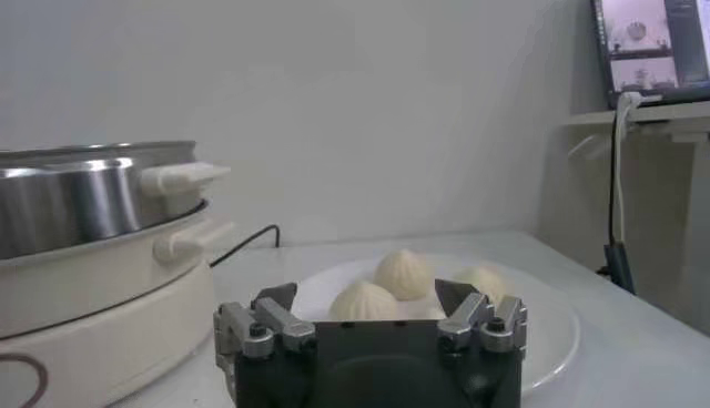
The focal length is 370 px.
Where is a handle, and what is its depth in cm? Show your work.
Location: (166, 180)
Edges: (184, 164), (187, 191)
Apparent size = √((187 − 184)² + (191 − 164)²) = 27 px
Physical size ≈ 2.4 cm
Distance from the camera = focal length × physical size / apparent size = 370 × 2.4 / 27 = 32.9 cm
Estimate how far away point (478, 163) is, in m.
0.731
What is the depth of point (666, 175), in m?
0.729
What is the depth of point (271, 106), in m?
0.698
